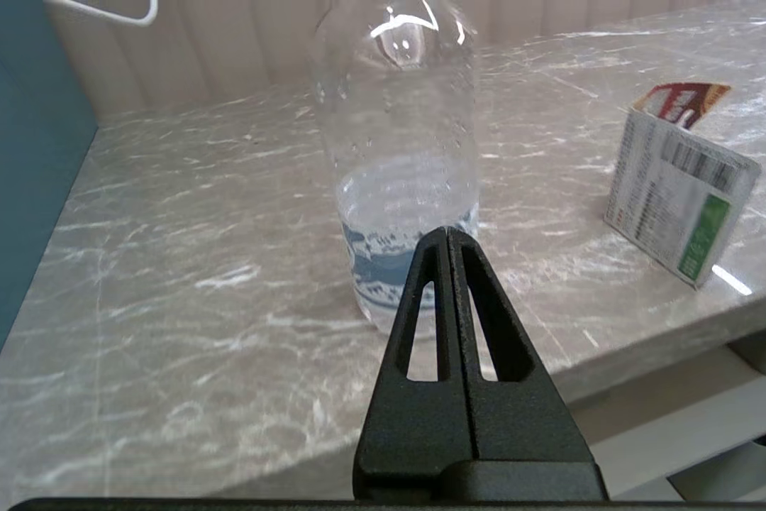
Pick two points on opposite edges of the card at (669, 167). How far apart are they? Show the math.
True size ≈ 8.0 cm
Edge pixels: (619, 143), (746, 203)
Size in pixels = sqrt((746 - 619)^2 + (203 - 143)^2) = 140 px
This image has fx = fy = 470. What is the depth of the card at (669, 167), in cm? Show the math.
Depth = focal length * true size / size in pixels = 470 * 8.0 / 140 = 26.9 cm
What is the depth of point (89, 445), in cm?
22.0
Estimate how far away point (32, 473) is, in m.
0.212
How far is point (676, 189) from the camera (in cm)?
25.5
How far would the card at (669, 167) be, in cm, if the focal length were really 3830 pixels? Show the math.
Depth = focal length * true size / size in pixels = 3830 * 8.0 / 140 = 218.9 cm
